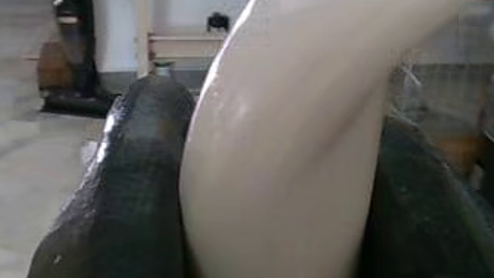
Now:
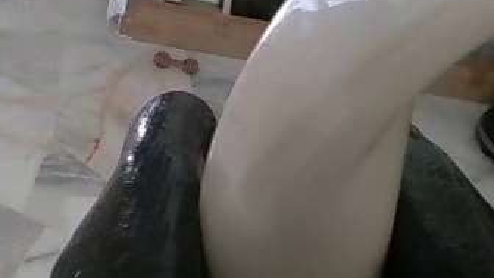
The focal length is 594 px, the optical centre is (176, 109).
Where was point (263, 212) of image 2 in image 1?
moved
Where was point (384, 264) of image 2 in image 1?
on the gripper
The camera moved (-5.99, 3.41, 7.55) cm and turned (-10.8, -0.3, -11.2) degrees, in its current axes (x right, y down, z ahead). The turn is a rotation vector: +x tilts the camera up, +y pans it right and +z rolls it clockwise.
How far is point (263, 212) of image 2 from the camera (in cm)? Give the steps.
Match in image 1: it moved, so can't triangulate
Depth ≈ 5.9 cm
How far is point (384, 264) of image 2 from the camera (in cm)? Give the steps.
Match in image 1: it moves with the camera, so can't triangulate
Depth ≈ 6.2 cm
